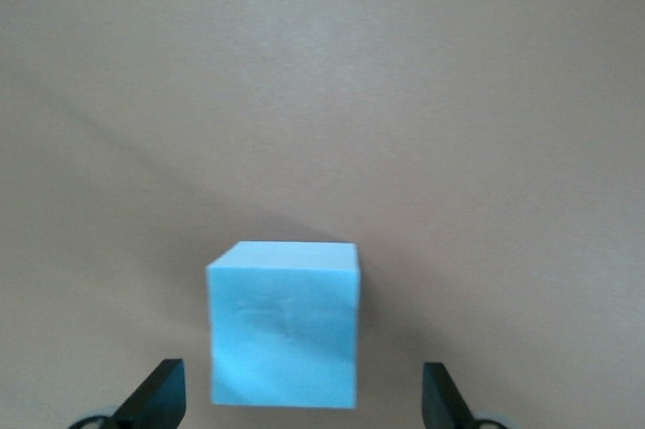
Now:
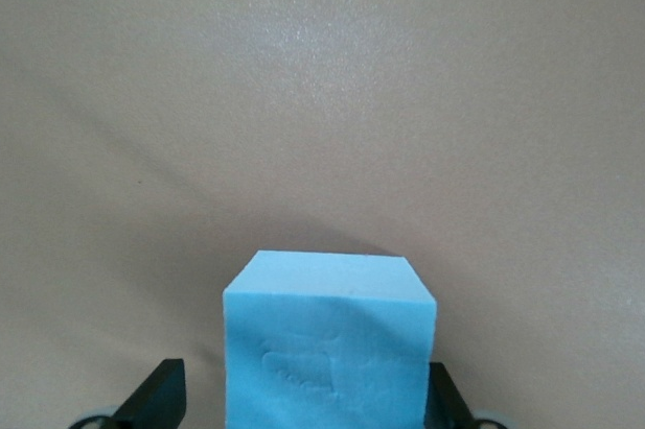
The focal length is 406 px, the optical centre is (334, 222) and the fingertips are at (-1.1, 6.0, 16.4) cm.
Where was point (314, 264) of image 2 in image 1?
[281, 250]
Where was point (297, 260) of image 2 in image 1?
[269, 247]
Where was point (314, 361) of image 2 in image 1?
[275, 315]
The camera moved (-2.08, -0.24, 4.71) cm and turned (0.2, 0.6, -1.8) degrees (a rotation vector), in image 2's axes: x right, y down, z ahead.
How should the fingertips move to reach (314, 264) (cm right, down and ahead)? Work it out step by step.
Same point in image 1: (281, 250)
Lens distortion: small
Without the rotation = (281, 250) rotated by (-0.2, -0.6, 1.8) degrees = (276, 250)
Disparity in x = 276 − 314 = -38 px
Pixels from centre = 276 − 334 = -58 px
Depth = (focal length × move right − pixels from centre × move ahead) / disparity = (406 × (-2.08) − (-58) × 4.71) / (-38) = (-844.48 − (-273.18)) / (-38) = -571.3 / (-38) = 15.0 cm
Right of the camera = (x − centre x) × depth / focal length = (314 − 334) × 15.0 / 406 = -0.7 cm
Down from the camera = (y − centre y) × depth / focal length = (264 − 222) × 15.0 / 406 = 1.6 cm
Offset = (right, down, depth) − fingertips = (-0.7, 1.6, 15.0) − (-1.1, 6.0, 16.4) = (0.4, -4.4, -1.4) cm
Between the fingers? no
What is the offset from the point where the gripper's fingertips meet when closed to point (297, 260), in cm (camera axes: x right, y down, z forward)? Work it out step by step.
Same point in image 1: (269, 247)
Lens distortion: small
Without the rotation = (269, 247) rotated by (-0.2, -0.6, 1.8) degrees = (264, 246)
Disparity in x = 264 − 297 = -33 px
Pixels from centre = 264 − 334 = -70 px
Depth = (focal length × move right − pixels from centre × move ahead) / disparity = (406 × (-2.08) − (-70) × 4.71) / (-33) = (-844.48 − (-329.7)) / (-33) = -514.78 / (-33) = 15.6 cm
Right of the camera = (x − centre x) × depth / focal length = (297 − 334) × 15.6 / 406 = -1.4 cm
Down from the camera = (y − centre y) × depth / focal length = (260 − 222) × 15.6 / 406 = 1.5 cm
Offset = (right, down, depth) − fingertips = (-1.4, 1.5, 15.6) − (-1.1, 6.0, 16.4) = (-0.3, -4.5, -0.8) cm
Between the fingers? no
